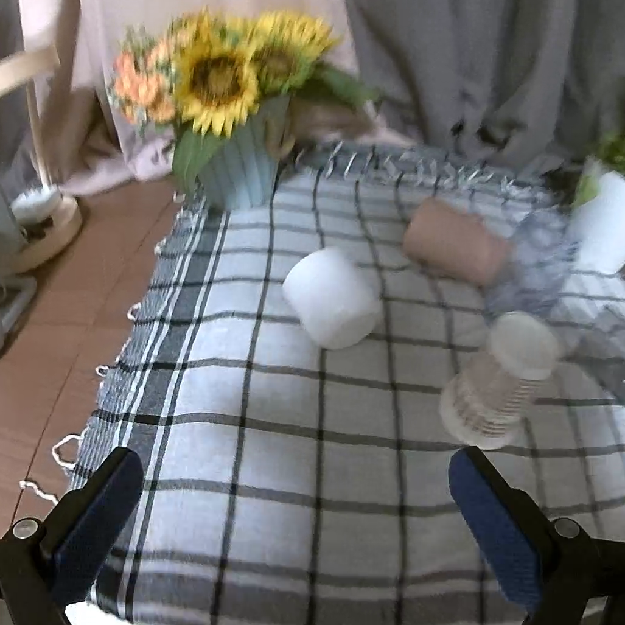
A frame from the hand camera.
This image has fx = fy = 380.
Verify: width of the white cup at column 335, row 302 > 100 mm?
No.

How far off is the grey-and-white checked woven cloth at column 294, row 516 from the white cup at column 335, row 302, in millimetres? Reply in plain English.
Looks like 161 mm.

